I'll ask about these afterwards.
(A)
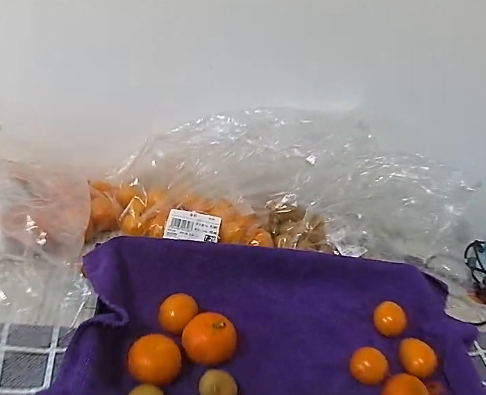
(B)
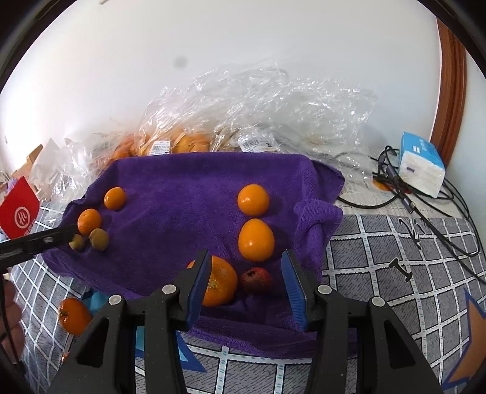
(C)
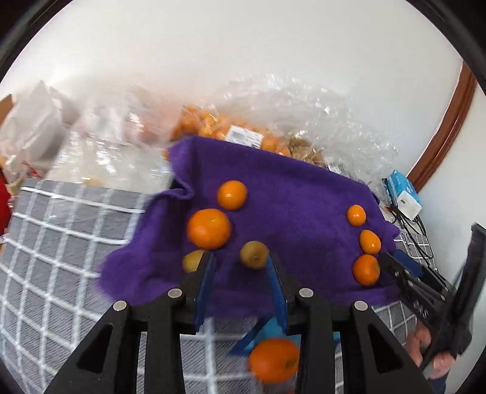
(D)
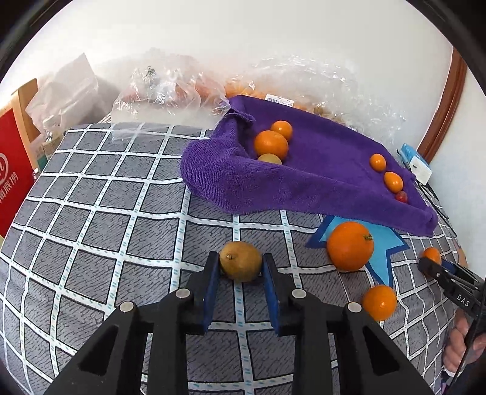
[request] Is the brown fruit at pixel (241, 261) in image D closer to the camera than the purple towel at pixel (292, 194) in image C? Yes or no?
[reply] Yes.
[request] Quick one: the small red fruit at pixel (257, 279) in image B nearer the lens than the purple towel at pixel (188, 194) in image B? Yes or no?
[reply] Yes.
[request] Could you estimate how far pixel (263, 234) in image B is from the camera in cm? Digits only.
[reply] 15.0
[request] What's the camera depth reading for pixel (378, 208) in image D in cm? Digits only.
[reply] 16.3
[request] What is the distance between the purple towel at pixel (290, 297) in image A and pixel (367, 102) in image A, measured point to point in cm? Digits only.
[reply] 28.6
